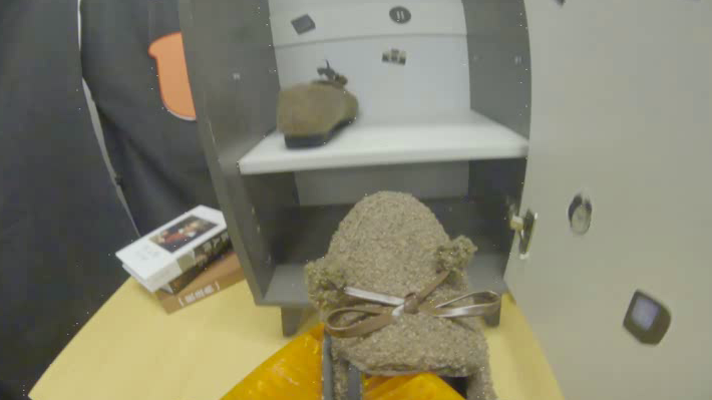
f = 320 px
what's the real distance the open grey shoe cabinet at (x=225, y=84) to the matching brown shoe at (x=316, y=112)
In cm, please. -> 12 cm
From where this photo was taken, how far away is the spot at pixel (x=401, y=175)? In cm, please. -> 65 cm
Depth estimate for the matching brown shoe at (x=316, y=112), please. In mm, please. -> 374 mm
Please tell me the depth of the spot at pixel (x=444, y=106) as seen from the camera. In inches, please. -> 22 in
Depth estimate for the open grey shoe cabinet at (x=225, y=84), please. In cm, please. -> 34 cm
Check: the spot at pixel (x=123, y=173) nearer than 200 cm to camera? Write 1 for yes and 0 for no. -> 1
